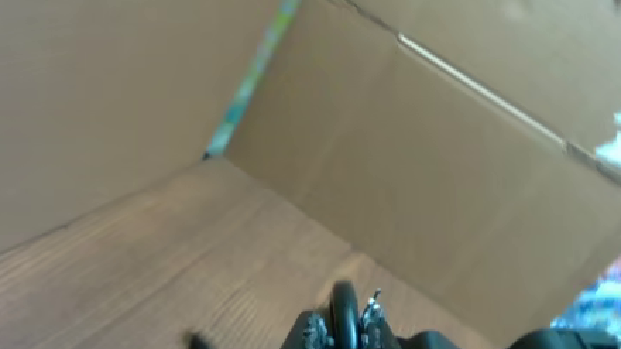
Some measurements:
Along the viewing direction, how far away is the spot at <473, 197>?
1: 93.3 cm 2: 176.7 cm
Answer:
1: 93.3 cm
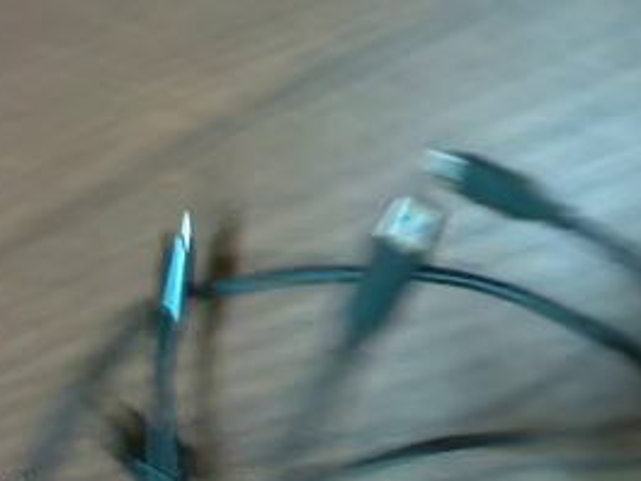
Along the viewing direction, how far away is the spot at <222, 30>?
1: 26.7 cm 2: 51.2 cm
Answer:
1: 26.7 cm
